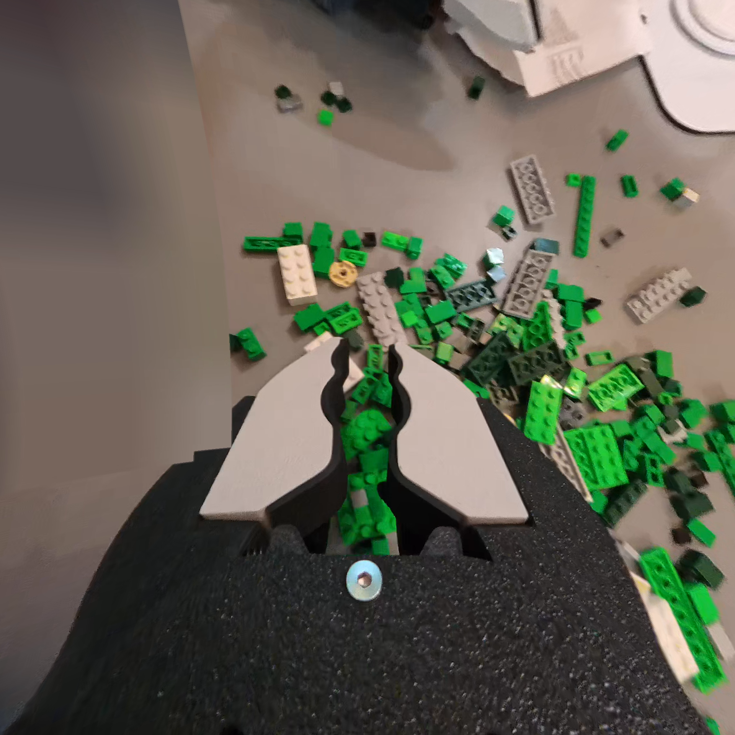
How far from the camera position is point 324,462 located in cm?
7.3

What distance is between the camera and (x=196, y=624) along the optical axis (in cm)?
4.4

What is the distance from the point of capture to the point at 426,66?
23.0 centimetres

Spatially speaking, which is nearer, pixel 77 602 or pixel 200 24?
pixel 77 602

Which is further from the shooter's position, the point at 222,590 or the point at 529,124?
the point at 529,124

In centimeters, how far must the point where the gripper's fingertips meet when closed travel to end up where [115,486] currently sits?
14.2

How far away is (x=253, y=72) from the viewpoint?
213 millimetres

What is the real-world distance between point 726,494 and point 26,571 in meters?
0.372

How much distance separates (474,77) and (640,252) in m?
0.171

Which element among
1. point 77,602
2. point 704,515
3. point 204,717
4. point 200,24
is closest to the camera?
point 204,717

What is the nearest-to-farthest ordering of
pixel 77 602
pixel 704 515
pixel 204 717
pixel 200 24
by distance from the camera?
1. pixel 204 717
2. pixel 77 602
3. pixel 704 515
4. pixel 200 24

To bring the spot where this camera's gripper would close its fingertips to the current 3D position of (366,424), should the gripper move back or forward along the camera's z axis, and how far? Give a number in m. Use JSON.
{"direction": "forward", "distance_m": 0.022}

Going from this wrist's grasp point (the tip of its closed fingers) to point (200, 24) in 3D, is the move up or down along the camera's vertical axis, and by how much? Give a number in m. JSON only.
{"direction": "up", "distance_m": 0.231}

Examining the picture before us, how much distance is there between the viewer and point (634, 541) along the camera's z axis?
0.564ft

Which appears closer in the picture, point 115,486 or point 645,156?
point 115,486

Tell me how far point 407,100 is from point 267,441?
0.853 feet

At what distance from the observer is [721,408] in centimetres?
18.8

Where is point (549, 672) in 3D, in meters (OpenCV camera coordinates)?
(0.024, 0.040, 0.041)

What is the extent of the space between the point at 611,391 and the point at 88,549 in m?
0.288

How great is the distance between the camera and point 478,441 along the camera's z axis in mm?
79

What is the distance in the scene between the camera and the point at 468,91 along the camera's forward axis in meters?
0.229

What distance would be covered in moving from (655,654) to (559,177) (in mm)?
268

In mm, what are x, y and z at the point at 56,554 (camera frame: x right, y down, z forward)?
(-144, 87, 143)

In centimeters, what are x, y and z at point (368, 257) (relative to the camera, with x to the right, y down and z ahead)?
(0.1, -6.9, 19.3)

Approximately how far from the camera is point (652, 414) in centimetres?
18.0

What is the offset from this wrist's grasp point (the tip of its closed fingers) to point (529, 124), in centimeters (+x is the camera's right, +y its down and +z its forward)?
(12.0, -17.0, 8.5)

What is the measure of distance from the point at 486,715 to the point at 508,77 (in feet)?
1.062
